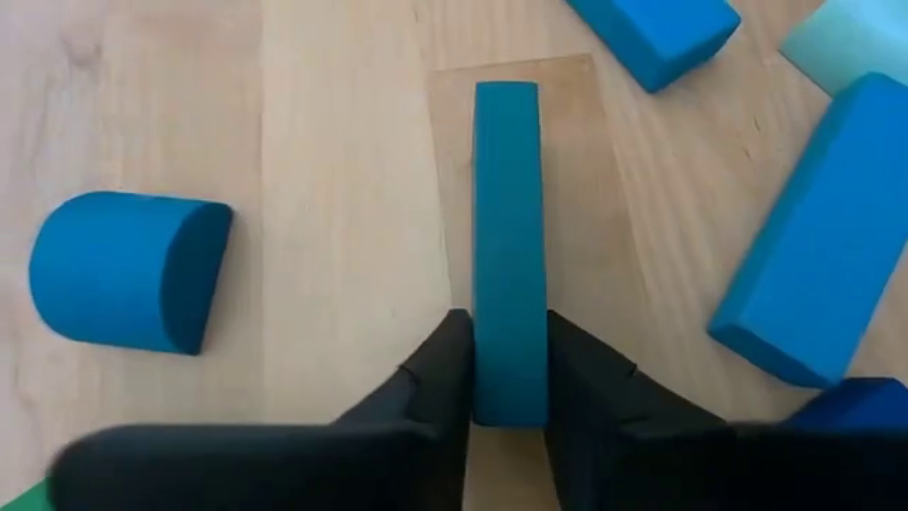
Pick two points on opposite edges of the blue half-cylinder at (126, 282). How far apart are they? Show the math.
Actual span ≈ 3.4 cm
Opposite edges: (119, 345), (136, 195)
Span in the image = √((136 - 119)² + (345 - 195)²) = 151 px
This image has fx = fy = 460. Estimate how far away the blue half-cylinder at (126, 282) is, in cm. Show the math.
Depth = focal length · actual span / span in the image = 460 · 3.4 / 151 = 10.4 cm
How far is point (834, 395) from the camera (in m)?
0.10
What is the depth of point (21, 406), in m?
0.11
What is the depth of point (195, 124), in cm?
12.7
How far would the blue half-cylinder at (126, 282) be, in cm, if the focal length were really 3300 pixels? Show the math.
Depth = focal length · actual span / span in the image = 3300 · 3.4 / 151 = 74.3 cm
